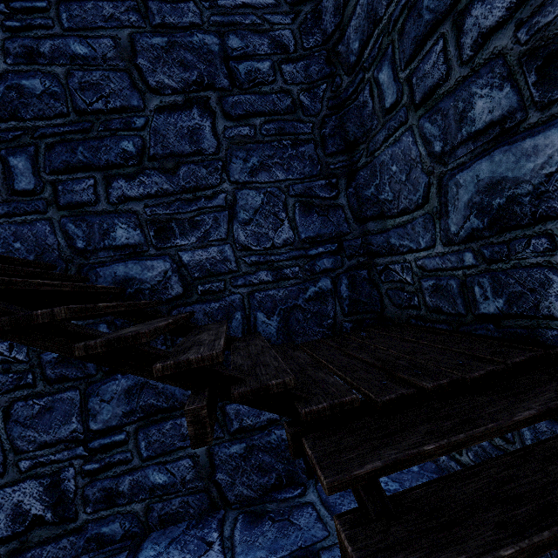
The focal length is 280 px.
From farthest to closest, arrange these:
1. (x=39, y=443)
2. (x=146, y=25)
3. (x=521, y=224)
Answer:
(x=146, y=25) > (x=39, y=443) > (x=521, y=224)

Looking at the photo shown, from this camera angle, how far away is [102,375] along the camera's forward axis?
10.3 feet

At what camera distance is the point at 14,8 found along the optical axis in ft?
10.5

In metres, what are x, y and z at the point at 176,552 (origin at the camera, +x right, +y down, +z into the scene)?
(-1.04, 2.76, 2.82)

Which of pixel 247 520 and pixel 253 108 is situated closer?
pixel 247 520

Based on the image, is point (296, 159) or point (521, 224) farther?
point (296, 159)

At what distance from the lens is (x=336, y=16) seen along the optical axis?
11.5 ft

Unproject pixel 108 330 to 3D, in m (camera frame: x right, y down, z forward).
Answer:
(-1.94, 0.59, 3.18)

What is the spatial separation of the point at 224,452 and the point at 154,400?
1.03m

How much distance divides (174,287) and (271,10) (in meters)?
3.91

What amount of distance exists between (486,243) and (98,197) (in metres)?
3.92

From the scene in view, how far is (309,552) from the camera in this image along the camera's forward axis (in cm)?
254

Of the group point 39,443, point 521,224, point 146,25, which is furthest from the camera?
point 146,25

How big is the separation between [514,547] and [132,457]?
3483 millimetres

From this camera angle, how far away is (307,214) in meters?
3.66

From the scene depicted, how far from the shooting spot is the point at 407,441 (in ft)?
4.16

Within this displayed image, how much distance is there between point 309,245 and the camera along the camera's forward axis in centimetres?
364

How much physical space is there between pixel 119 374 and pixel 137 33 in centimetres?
411

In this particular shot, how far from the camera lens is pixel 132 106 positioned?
3371 millimetres

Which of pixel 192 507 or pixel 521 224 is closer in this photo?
pixel 521 224

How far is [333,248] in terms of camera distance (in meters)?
3.70

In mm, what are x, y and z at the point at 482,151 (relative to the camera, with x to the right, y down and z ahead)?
(1479, -928, 2027)

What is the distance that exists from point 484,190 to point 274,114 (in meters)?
2.71
